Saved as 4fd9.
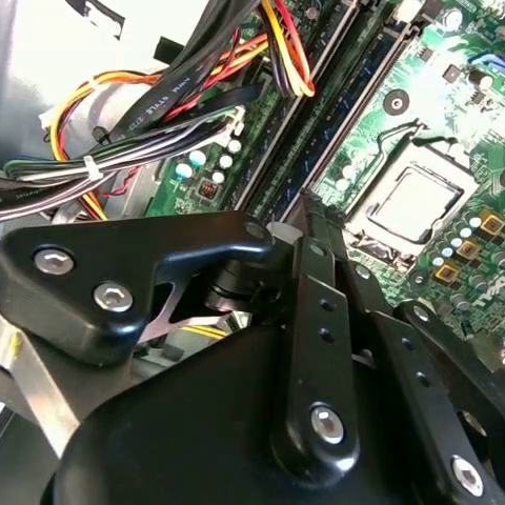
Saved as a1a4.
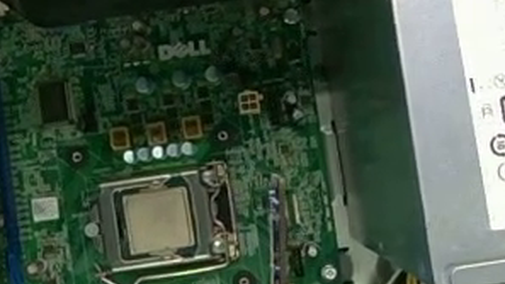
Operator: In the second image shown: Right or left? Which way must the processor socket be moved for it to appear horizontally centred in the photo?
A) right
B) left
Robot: A
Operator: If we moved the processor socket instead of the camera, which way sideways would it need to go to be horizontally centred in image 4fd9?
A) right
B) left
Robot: B
